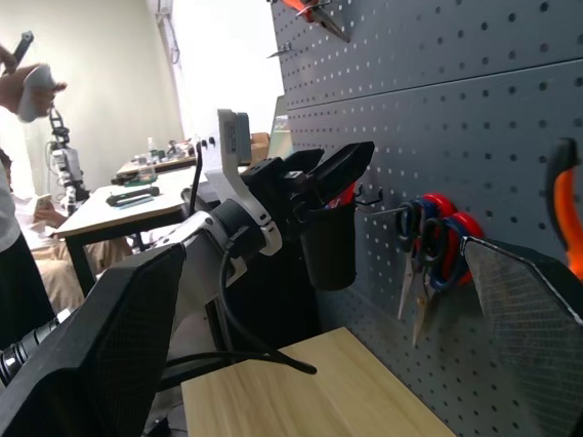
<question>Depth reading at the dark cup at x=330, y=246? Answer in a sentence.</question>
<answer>From where the picture was taken, the dark cup at x=330, y=246 is about 0.469 meters away.</answer>
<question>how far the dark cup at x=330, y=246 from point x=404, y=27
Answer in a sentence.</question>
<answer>distance from the dark cup at x=330, y=246 to point x=404, y=27 is roughly 0.238 meters</answer>
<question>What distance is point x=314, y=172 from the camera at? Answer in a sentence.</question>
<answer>Relative to the camera, point x=314, y=172 sits at a depth of 0.334 meters.</answer>
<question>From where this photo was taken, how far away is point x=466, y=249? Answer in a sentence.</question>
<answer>The camera is separated from point x=466, y=249 by 0.107 meters.</answer>
